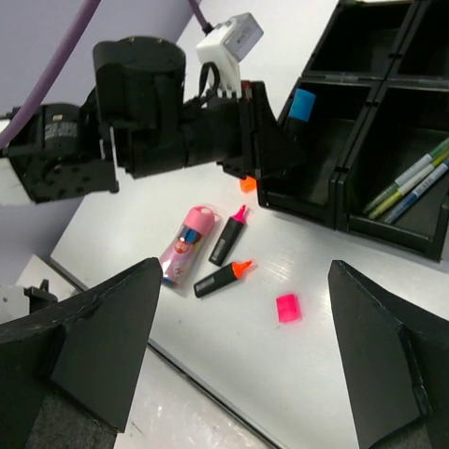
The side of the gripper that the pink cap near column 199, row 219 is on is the left.
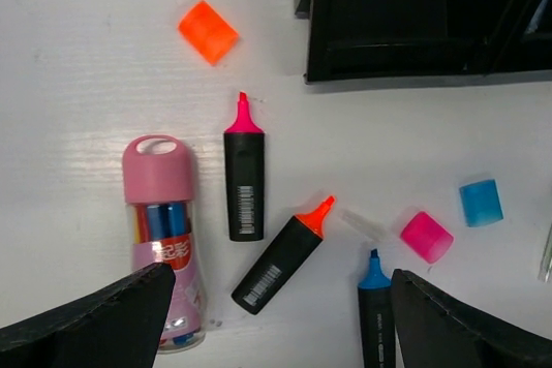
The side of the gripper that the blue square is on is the right.
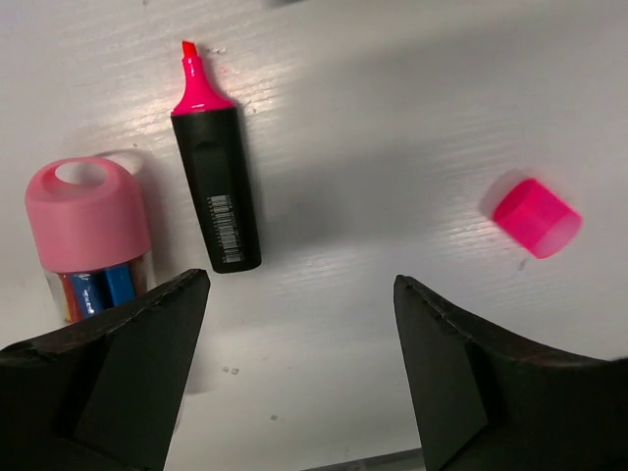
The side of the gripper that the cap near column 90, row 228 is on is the left.
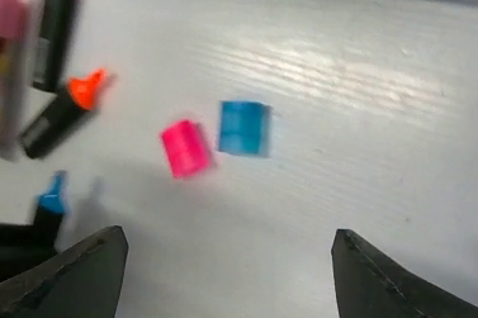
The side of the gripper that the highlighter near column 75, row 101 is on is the left.
